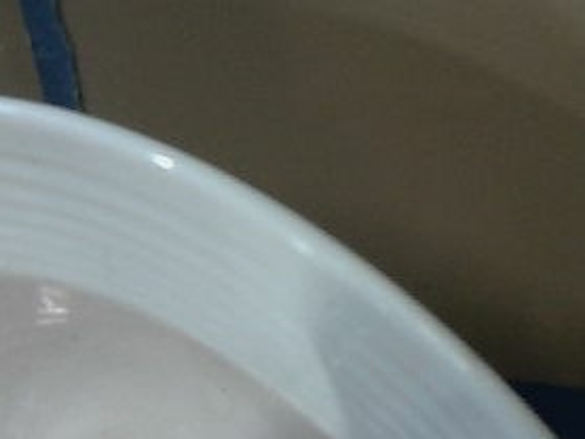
**Question:** Compare the depth of the point at <131, 412> and the point at <298, 233>. Which is farther?
**Answer:** point at <131, 412>

**Question:** Which is the closer of the two, the point at <284, 431> or the point at <400, 176>?
**Answer:** point at <400, 176>

**Question:** How far is the point at <252, 427> from where the picture was taken in inches? Digits only.
**Answer:** 6.8

